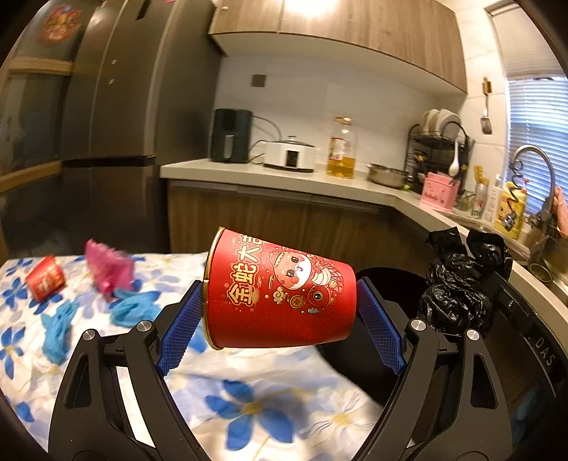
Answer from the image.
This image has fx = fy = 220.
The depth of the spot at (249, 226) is 881 mm.
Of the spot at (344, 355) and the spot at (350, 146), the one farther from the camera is the spot at (350, 146).
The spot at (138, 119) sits 610 mm from the camera.
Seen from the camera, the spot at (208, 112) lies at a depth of 1154 mm.
